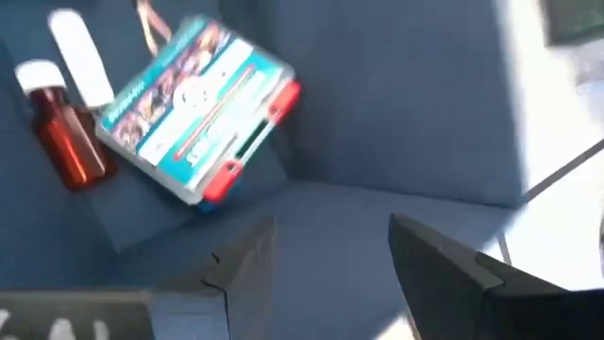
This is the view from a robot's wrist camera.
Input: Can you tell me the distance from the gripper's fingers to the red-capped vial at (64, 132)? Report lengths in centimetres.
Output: 25.2 cm.
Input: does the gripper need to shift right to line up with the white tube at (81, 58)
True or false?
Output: False.
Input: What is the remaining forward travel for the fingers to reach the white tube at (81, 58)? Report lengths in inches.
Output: 7.8 in.
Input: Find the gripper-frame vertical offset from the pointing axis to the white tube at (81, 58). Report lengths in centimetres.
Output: Up: 5.6 cm.
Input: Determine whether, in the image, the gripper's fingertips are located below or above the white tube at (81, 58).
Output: Below.
